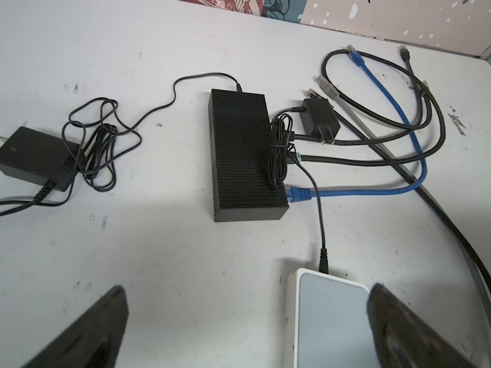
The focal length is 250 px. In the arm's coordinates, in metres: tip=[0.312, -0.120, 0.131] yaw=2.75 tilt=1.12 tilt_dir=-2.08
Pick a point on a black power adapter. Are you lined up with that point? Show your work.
Black power adapter: at (32, 159)
Going straight down, the gripper lands at: (203, 325)
Gap right in the picture ≈ -0.148 m
Gap up in the picture ≈ 0.099 m
Picture right, in the arm's axes = (cos(yaw), sin(yaw)) = (cos(2.75), sin(2.75)) = (-0.924, 0.382)
Picture up, in the arm's axes = (-sin(yaw), cos(yaw)) = (-0.382, -0.924)
Move = gap right × picture right + gap up × picture up = -0.148 × (-0.924, 0.382) + 0.099 × (-0.382, -0.924) = (0.099, -0.148) m
New position = tip + move = (0.312, -0.120) + (0.099, -0.148) = (0.411, -0.268) m
Length of the move = √(0.099² + (-0.148)²) = 0.178 m
Lined up (within 0.02 m)? 0.178 ≥ 0.02, so no
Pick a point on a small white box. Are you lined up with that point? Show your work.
Small white box: at (329, 323)
Going straight down, the gripper lands at: (203, 325)
Gap right in the picture ≈ 0.093 m
Gap up in the picture ≈ 0.000 m
Picture right, in the arm's axes = (cos(yaw), sin(yaw)) = (cos(2.75), sin(2.75)) = (-0.924, 0.382)
Picture up, in the arm's axes = (-sin(yaw), cos(yaw)) = (-0.382, -0.924)
Move = gap right × picture right + gap up × picture up = 0.093 × (-0.924, 0.382) + 0.000 × (-0.382, -0.924) = (-0.086, 0.036) m
New position = tip + move = (0.312, -0.120) + (-0.086, 0.036) = (0.226, -0.084) m
Length of the move = √((-0.086)² + 0.036²) = 0.093 m
Lined up (within 0.02 m)? 0.093 ≥ 0.02, so no
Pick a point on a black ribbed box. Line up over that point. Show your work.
Black ribbed box: at (238, 152)
Going straight down, the gripper lands at: (203, 325)
Gap right in the picture ≈ 0.018 m
Gap up in the picture ≈ 0.134 m
Picture right, in the arm's axes = (cos(yaw), sin(yaw)) = (cos(2.75), sin(2.75)) = (-0.924, 0.382)
Picture up, in the arm's axes = (-sin(yaw), cos(yaw)) = (-0.382, -0.924)
Move = gap right × picture right + gap up × picture up = 0.018 × (-0.924, 0.382) + 0.134 × (-0.382, -0.924) = (-0.068, -0.117) m
New position = tip + move = (0.312, -0.120) + (-0.068, -0.117) = (0.244, -0.237) m
Length of the move = √((-0.068)² + (-0.117)²) = 0.135 m
Lined up before moving (within 0.02 m)? 0.135 ≥ 0.02, so no
